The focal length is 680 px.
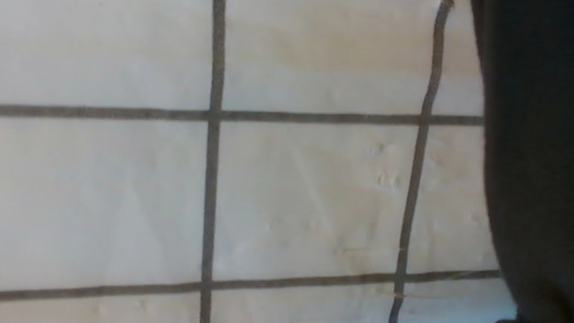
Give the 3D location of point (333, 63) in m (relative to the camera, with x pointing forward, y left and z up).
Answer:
(0.147, -0.010, 0.021)

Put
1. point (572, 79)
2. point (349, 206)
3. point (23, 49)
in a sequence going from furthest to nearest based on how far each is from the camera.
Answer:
point (349, 206)
point (23, 49)
point (572, 79)

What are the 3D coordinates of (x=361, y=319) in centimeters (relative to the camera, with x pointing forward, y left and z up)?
(16.9, -1.9, -4.0)

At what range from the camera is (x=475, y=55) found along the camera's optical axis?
155mm

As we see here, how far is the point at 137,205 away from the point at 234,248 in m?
0.024

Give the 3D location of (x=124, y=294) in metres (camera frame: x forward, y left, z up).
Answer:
(0.151, 0.036, -0.030)

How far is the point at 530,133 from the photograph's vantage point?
0.363 feet

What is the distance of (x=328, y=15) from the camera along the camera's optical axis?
0.144m

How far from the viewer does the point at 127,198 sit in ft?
0.474

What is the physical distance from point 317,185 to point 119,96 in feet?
0.155

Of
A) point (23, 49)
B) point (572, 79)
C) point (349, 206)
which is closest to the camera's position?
point (572, 79)

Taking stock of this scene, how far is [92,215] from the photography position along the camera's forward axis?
14.4 centimetres

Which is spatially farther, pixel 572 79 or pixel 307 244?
pixel 307 244

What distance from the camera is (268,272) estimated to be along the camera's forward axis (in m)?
0.158

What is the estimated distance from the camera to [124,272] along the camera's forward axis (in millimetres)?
149

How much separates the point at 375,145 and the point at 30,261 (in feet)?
0.259

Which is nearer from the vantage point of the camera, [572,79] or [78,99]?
[572,79]

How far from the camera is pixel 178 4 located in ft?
0.444

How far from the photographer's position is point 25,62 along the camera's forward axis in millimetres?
132

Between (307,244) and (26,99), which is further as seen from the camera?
(307,244)

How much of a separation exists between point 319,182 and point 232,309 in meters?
0.036

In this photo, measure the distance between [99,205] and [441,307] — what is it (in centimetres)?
8.9

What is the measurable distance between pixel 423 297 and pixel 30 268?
0.094 metres
